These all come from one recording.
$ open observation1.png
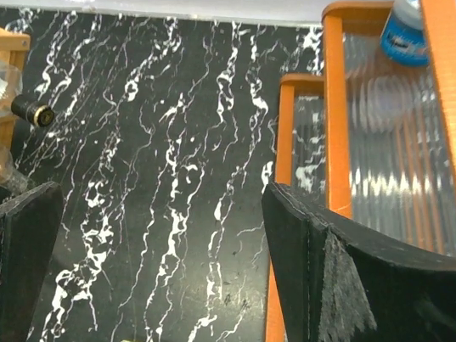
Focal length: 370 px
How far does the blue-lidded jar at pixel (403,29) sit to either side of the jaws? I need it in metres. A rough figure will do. About 0.23 m right, I think.
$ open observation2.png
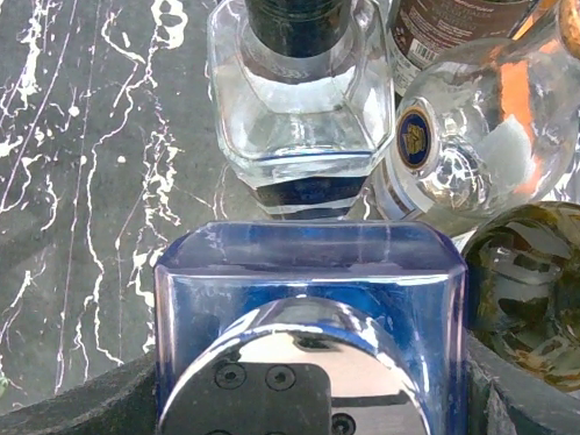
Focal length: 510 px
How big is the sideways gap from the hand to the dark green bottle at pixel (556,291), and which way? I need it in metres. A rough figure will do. 0.07 m right to line up with the dark green bottle at pixel (556,291).
